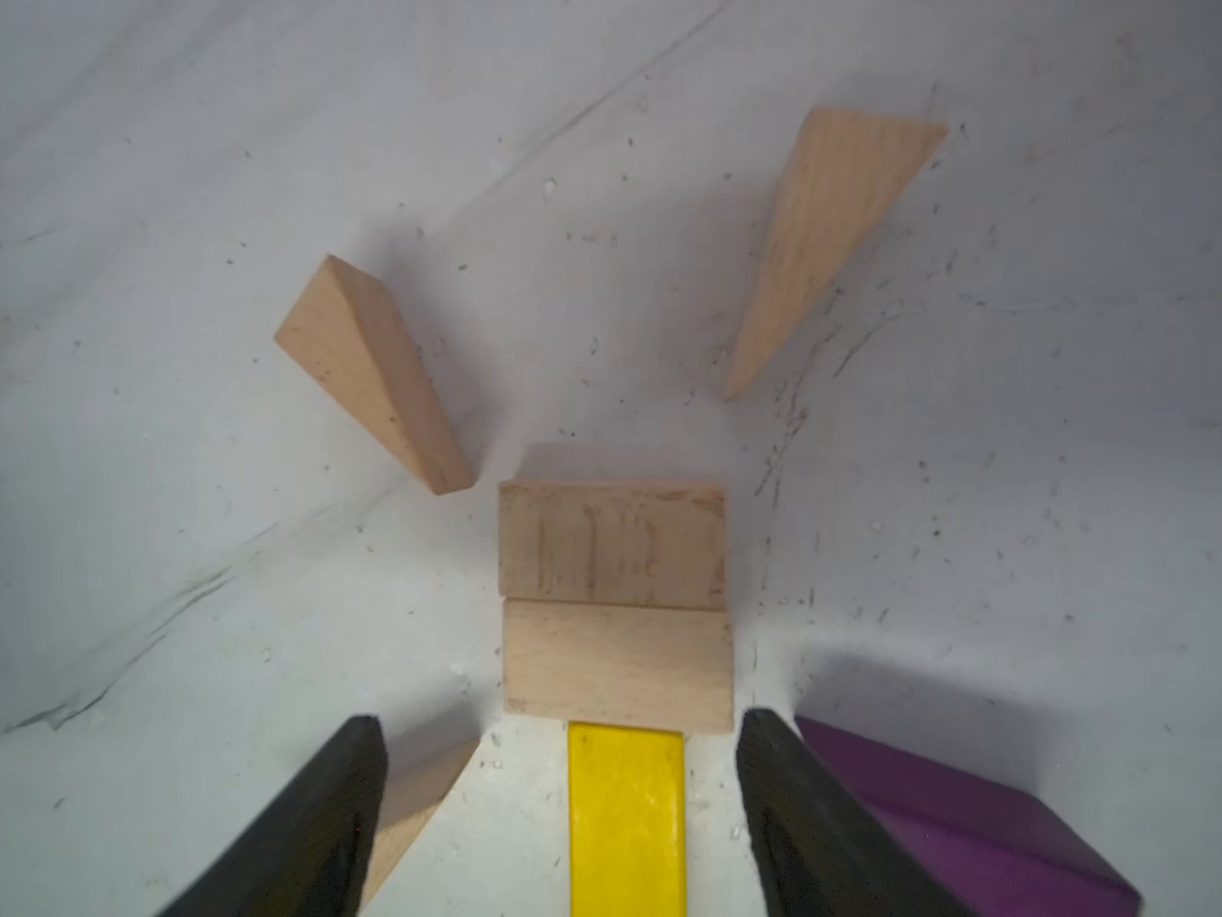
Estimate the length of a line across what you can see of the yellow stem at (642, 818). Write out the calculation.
Real size ≈ 3.2 cm
Edge pixels: (570, 820), (685, 818)
Size in the image = √((685 − 570)² + (820 − 818)²) = 115 px
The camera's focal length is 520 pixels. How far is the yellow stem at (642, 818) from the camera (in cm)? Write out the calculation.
Distance from the camera = focal length × real size ÷ size in the image = 520 × 3.2 ÷ 115 = 14.5 cm
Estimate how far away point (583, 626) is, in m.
0.143
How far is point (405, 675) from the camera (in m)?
0.168
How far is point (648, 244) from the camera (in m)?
0.153
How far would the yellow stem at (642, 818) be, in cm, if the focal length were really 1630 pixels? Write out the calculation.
Distance from the camera = focal length × real size ÷ size in the image = 1630 × 3.2 ÷ 115 = 45.4 cm
